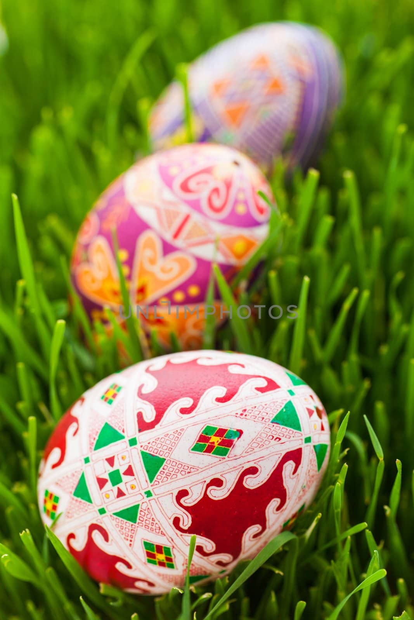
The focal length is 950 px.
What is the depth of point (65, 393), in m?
0.214
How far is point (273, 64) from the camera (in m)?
0.256
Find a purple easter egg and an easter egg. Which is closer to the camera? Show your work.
Purple easter egg: pixel (171, 237), depth ≈ 21.0 cm
Easter egg: pixel (182, 467), depth ≈ 17.3 cm
Depths: 17.3 < 21.0
Closer to the camera: easter egg
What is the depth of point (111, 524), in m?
0.177
